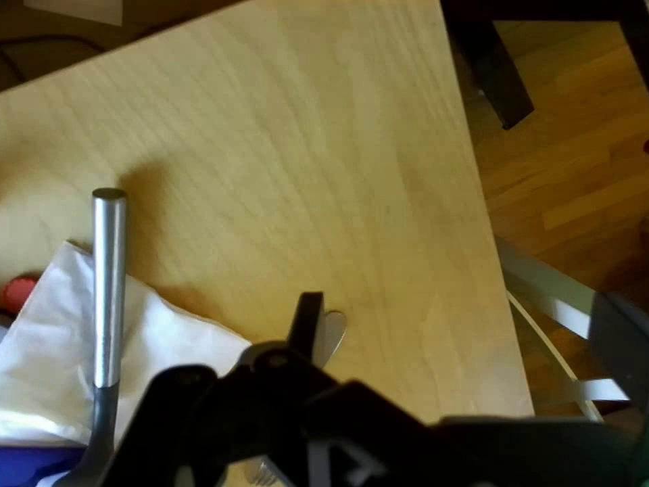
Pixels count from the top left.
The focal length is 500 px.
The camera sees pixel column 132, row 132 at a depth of 35.2cm.
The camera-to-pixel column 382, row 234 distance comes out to 40.6cm.
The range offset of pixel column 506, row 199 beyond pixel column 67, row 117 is 91.8cm.
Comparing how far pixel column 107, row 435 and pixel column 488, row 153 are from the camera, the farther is pixel column 488, row 153.
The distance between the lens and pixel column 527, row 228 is 130.6cm.
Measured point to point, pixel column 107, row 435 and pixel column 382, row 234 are 27.2cm apart.
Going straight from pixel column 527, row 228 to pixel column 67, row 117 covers 120.3cm.
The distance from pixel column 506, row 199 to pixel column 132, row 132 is 109.3cm.
